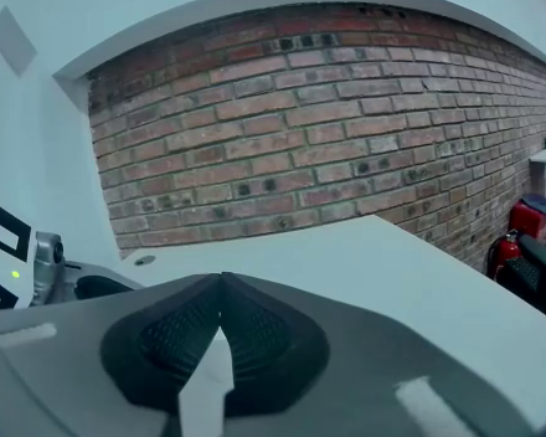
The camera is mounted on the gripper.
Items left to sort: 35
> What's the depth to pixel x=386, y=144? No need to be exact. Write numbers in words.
Fifty-five centimetres
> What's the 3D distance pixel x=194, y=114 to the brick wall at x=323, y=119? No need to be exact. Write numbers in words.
Thirty-eight centimetres
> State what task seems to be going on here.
unclear; perhaps handling a small item
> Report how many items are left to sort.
35 items
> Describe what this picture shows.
A wide-angle view from a gripper with dark, textured fingers shows a pale tabletop in front of a red brick wall, with grey and black equipment on the left and red and black objects on the far right.
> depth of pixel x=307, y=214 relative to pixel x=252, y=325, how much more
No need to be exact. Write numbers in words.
Forty-nine centimetres
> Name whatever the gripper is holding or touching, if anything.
a pale, narrow object
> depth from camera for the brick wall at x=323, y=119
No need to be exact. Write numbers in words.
Fifty-one centimetres
